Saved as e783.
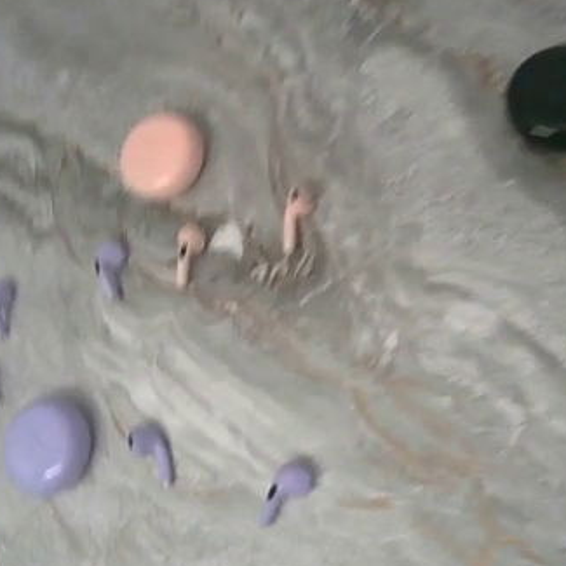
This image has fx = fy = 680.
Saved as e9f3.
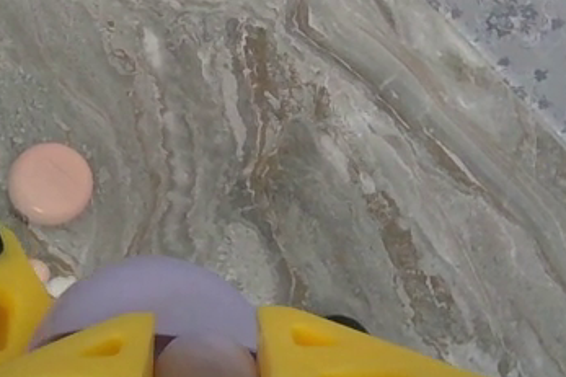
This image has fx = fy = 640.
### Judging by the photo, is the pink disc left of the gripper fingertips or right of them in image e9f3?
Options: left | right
left

